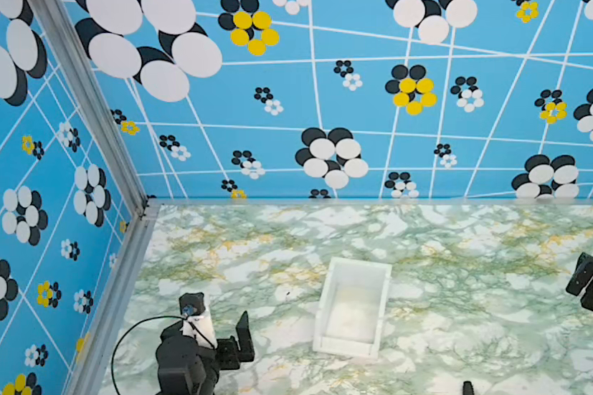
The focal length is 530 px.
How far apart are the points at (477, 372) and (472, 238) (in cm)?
32.4
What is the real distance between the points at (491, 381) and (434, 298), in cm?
19.6
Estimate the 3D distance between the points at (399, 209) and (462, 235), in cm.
15.4
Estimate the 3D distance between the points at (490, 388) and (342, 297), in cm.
33.0
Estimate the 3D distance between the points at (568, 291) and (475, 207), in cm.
46.0
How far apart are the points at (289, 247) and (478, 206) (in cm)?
44.3
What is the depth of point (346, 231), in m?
1.174
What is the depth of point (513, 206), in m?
1.219
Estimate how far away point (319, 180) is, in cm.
121.9
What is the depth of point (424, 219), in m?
1.193
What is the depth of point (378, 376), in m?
0.953
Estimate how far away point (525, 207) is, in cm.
122.2
